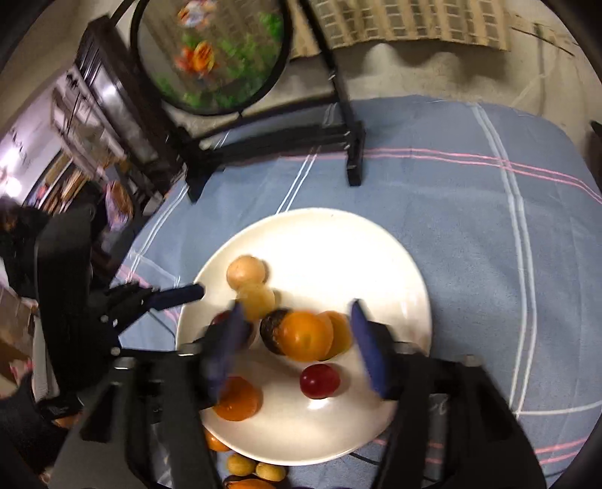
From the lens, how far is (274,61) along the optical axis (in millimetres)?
239

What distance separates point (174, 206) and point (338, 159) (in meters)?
0.365

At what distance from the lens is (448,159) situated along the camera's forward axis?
0.807ft

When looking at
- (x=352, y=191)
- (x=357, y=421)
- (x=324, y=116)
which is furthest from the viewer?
(x=324, y=116)

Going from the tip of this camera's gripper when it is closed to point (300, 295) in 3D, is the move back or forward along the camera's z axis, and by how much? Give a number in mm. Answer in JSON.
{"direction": "forward", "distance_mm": 102}

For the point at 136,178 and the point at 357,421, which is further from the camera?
the point at 136,178

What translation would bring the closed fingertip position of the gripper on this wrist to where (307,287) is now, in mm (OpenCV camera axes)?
(8, 6, 104)

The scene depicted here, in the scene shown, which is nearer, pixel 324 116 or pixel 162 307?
pixel 162 307

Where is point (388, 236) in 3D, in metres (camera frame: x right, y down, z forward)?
(0.081, -0.008, 0.197)

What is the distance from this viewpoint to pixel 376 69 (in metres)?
0.668

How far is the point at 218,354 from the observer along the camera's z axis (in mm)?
74

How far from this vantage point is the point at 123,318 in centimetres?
13.1

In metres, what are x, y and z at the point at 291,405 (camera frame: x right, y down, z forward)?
(-0.006, 0.142, 0.170)

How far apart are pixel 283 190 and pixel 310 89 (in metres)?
0.773

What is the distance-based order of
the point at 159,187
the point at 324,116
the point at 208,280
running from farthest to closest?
the point at 159,187 > the point at 324,116 > the point at 208,280

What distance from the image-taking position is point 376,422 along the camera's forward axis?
12.2 cm

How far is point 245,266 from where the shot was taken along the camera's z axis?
242 mm

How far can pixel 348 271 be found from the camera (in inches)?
8.67

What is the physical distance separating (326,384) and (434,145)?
327mm

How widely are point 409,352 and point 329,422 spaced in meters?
0.130

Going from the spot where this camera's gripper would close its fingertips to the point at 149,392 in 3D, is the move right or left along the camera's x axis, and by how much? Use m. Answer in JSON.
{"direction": "left", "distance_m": 0.053}

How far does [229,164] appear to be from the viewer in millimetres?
474

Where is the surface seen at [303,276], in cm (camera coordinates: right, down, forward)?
(0.5, 3.2, 24.1)

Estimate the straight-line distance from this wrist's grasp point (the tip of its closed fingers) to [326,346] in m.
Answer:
0.050

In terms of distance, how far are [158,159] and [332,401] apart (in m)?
1.728

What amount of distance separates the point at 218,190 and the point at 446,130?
42.2 centimetres

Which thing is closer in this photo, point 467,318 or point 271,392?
point 467,318
